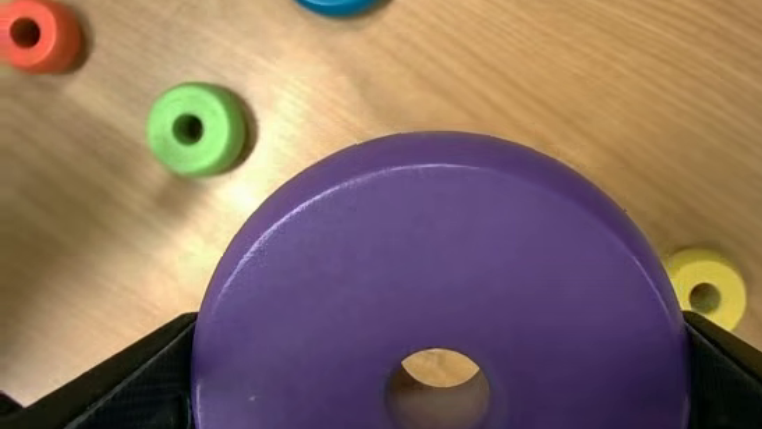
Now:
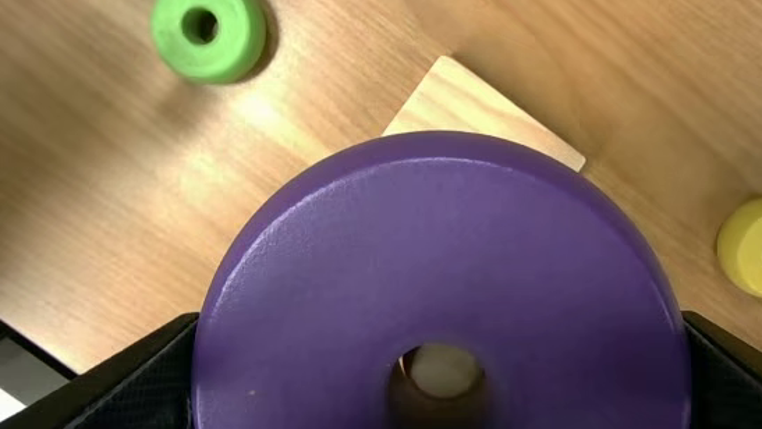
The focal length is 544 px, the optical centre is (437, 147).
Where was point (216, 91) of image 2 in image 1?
[203, 182]
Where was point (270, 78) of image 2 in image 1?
[251, 169]
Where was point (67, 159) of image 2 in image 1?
[74, 248]
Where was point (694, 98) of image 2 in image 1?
[618, 164]
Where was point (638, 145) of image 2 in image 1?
hidden
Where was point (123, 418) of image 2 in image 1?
on the gripper
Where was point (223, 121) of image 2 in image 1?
[210, 208]
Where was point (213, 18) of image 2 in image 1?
[199, 122]
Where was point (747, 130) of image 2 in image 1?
[667, 189]
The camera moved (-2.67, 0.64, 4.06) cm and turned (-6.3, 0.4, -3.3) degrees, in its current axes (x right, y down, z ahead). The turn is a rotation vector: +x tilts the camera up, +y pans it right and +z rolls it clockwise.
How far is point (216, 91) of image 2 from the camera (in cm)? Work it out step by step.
Match in image 1: (203, 182)
Lens distortion: small
With the camera's turn undone = (203, 182) rotated by (6.3, -0.4, 3.3) degrees = (198, 108)
Parallax in x = 198 − 216 = -18 px
Pixels from centre = 198 − 437 = -239 px
Depth = (focal length × move right − pixels from centre × move ahead) ÷ parallax = (544 × (-2.67) − (-239) × 4.06) ÷ (-18) = (-1452.48 − (-970.34)) ÷ (-18) = -482.14 ÷ (-18) = 26.8 cm
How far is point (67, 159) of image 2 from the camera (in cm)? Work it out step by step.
Match in image 1: (74, 248)
Lens distortion: small
With the camera's turn undone = (74, 248) rotated by (6.3, -0.4, 3.3) degrees = (69, 167)
Parallax in y = 167 − 159 = 8 px, too small to triangulate
Depth by eye ≈ 28.1 cm
